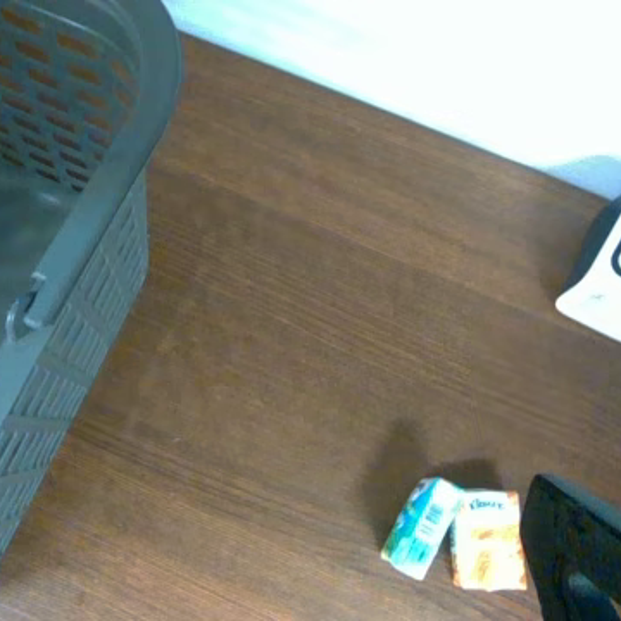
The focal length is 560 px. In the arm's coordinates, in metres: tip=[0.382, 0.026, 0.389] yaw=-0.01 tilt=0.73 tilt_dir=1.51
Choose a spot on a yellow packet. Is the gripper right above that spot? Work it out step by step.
Yellow packet: at (489, 561)
Where the gripper would land: (227, 477)
Gap right in the picture ~ 0.213 m
Gap up in the picture ~ -0.064 m
Picture right, in the arm's axes = (cos(yaw), sin(yaw)) = (cos(-0.01), sin(-0.01)) = (1.000, -0.010)
Picture up, in the arm's axes = (-sin(yaw), cos(yaw)) = (0.010, 1.000)
Move = gap right * picture right + gap up * picture up = 0.213 * (1.000, -0.010) + (-0.064) * (0.010, 1.000) = (0.212, -0.066) m
Goal = tip + move = (0.382, 0.026) + (0.212, -0.066) = (0.594, -0.040) m
Distance to move = sqrt(0.212**2 + (-0.066)**2) = 0.222 m
Lined up (within 0.02 m)? 0.222 >= 0.02, so no
